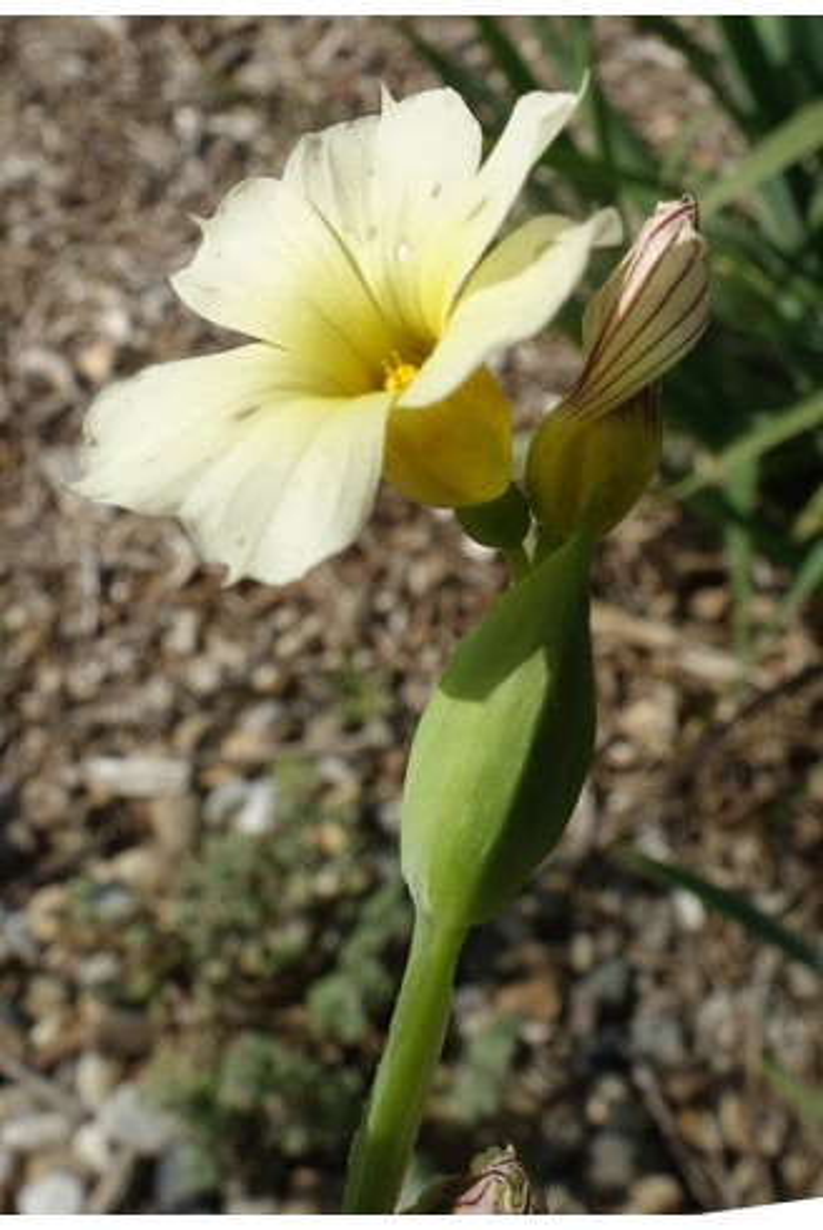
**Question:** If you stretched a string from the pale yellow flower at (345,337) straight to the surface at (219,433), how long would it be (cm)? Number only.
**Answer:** 1.5

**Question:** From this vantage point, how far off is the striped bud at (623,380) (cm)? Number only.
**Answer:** 15.8

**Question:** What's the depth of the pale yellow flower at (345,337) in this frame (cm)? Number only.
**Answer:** 16.6

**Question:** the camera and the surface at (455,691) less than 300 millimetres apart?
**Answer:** Yep.

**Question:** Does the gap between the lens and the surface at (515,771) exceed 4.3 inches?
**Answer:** Yep.

